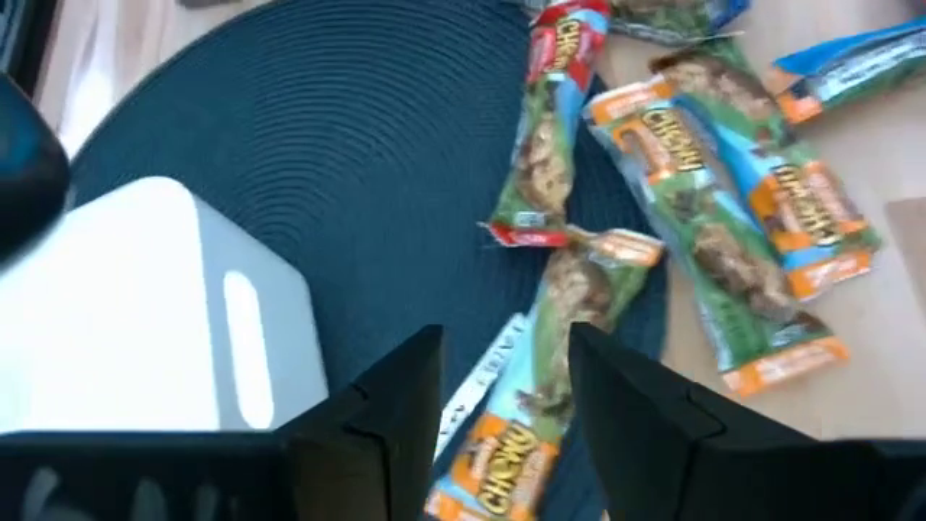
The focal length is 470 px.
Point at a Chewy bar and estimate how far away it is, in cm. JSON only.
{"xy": [773, 342], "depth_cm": 16.9}
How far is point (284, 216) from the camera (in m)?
0.257
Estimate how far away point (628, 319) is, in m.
0.196
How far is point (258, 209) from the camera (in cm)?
26.2
